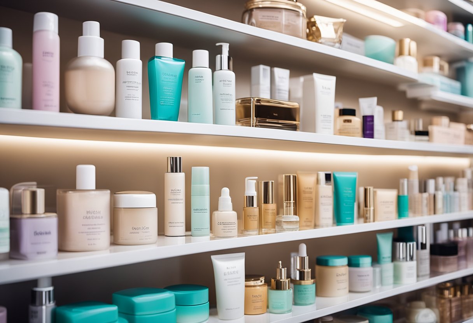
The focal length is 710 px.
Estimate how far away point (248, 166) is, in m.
1.631
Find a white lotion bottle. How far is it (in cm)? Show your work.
Location: (223, 87)
Opposite edges: (223, 42), (225, 124)
Size in the image = sqrt((225 - 223)^2 + (124 - 42)^2) = 82 px
Physical size ≈ 15.7 cm
Distance from the camera = focal length * physical size / size in the image = 710 * 15.7 / 82 = 135.9 cm
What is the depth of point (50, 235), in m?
1.145
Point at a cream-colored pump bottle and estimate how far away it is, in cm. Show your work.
Location: (174, 198)
Opposite edges: (174, 157), (174, 236)
Size in the image = 236 - 157 = 79 px
Physical size ≈ 14.9 cm
Distance from the camera = focal length * physical size / size in the image = 710 * 14.9 / 79 = 133.9 cm
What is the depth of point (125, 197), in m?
1.260
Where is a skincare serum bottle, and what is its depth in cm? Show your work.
Location: (90, 75)
Opposite edges: (89, 21), (91, 113)
Size in the image = sqrt((91 - 89)^2 + (113 - 21)^2) = 92 px
Physical size ≈ 15.7 cm
Distance from the camera = focal length * physical size / size in the image = 710 * 15.7 / 92 = 121.2 cm
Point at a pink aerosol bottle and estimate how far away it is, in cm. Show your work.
Location: (46, 62)
Opposite edges: (45, 12), (46, 109)
Size in the image = sqrt((46 - 45)^2 + (109 - 12)^2) = 97 px
Physical size ≈ 15.9 cm
Distance from the camera = focal length * physical size / size in the image = 710 * 15.9 / 97 = 116.4 cm
